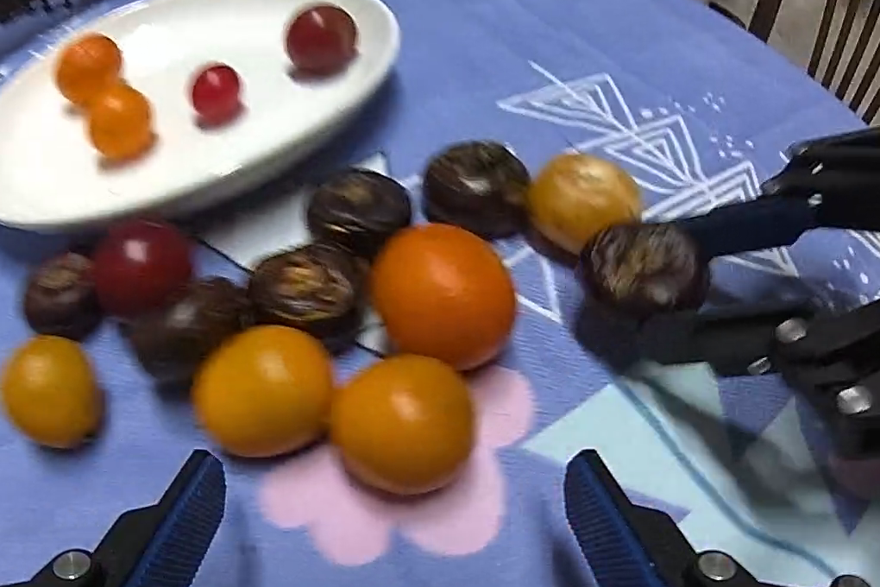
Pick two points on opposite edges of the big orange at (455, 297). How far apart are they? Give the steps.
Real size ≈ 4.2 cm
Opposite edges: (373, 272), (514, 315)
Size in the image = √((514 − 373)² + (315 − 272)²) = 147 px
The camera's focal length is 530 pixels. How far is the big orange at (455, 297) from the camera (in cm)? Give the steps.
Distance = focal length × real size ÷ size in the image = 530 × 4.2 ÷ 147 = 15.1 cm
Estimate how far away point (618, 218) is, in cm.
17.3
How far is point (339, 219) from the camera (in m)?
0.182
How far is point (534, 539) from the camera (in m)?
0.132
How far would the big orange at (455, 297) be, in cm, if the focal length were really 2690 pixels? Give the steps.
Distance = focal length × real size ÷ size in the image = 2690 × 4.2 ÷ 147 = 76.9 cm
